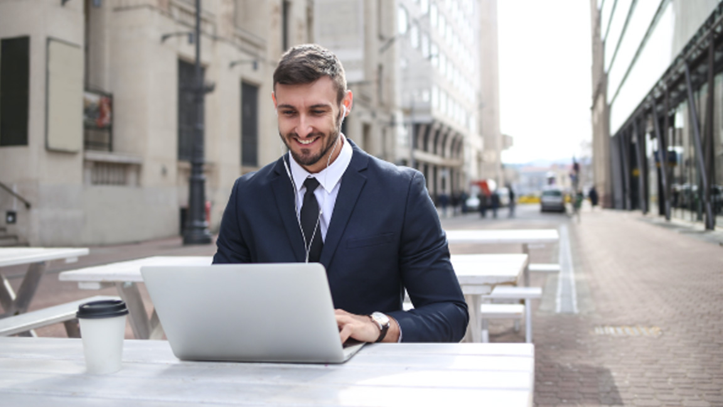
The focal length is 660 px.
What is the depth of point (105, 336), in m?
1.65
